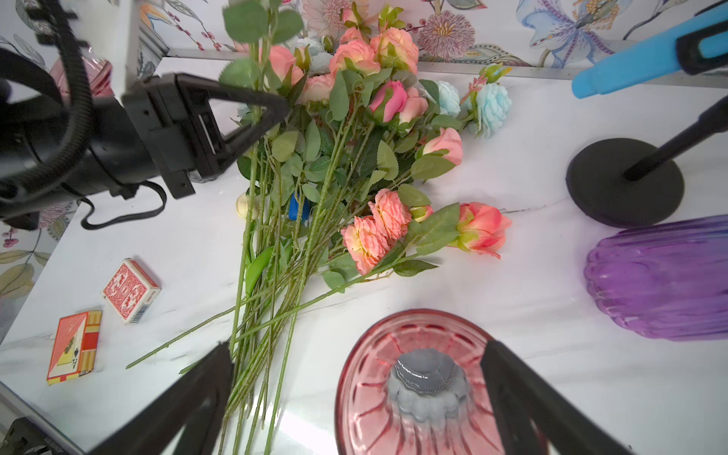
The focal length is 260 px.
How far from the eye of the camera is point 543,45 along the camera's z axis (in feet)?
1.27

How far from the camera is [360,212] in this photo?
0.35 m

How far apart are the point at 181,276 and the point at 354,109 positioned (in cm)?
39.1

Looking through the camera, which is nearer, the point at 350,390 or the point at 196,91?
the point at 350,390

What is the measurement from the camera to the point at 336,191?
36.4 cm

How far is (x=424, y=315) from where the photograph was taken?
14.0 centimetres

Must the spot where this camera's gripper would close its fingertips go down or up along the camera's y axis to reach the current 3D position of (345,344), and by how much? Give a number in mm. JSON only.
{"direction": "down", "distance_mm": 110}

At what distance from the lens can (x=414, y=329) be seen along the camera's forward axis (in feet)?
0.47

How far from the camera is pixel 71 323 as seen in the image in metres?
0.44

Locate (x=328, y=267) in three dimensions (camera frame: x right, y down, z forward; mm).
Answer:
(-40, 66, 370)

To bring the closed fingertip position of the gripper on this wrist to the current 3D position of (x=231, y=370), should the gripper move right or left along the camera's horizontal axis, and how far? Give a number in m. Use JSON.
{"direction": "left", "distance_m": 0.047}

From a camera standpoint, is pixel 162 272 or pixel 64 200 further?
pixel 162 272

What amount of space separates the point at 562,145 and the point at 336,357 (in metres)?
0.42

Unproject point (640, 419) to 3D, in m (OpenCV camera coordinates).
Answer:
(0.292, 0.192, 0.261)

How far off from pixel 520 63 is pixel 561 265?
12.44 inches

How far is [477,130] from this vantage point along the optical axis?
0.36 metres

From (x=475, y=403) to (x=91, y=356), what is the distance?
59.5cm

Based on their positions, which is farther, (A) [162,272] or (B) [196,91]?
(A) [162,272]

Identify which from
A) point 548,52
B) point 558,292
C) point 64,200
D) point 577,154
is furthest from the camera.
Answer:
point 548,52

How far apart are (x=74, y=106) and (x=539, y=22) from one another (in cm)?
51.9

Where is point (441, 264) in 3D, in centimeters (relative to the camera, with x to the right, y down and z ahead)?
(11.7, 5.8, 34.8)

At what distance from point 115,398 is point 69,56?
0.48 metres

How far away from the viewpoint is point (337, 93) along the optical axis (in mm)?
340

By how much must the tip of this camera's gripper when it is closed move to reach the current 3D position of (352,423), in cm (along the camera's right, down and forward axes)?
(-0.2, 5.3, 4.2)

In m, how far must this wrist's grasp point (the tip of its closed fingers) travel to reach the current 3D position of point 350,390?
0.06

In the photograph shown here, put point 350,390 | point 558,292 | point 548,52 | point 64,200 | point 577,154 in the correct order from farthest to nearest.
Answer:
1. point 548,52
2. point 577,154
3. point 558,292
4. point 64,200
5. point 350,390

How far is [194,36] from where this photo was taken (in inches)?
23.99
